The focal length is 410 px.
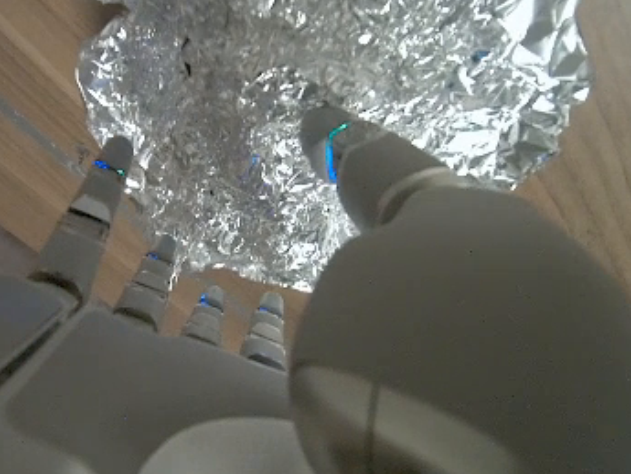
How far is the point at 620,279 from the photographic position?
0.764 feet

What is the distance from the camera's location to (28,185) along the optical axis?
34.1cm

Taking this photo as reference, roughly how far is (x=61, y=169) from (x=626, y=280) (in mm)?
367

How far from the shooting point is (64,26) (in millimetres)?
193

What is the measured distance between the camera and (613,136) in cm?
17.6

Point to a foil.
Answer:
[364,8]

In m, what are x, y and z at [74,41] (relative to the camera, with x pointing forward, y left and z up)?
(0.200, 0.132, 0.100)

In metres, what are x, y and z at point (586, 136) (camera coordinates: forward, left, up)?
(0.179, -0.096, 0.034)

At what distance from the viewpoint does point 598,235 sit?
0.704ft

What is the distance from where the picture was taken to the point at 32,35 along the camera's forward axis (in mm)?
203

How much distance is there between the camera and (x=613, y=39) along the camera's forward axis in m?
0.152

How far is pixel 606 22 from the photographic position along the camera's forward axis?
0.486ft
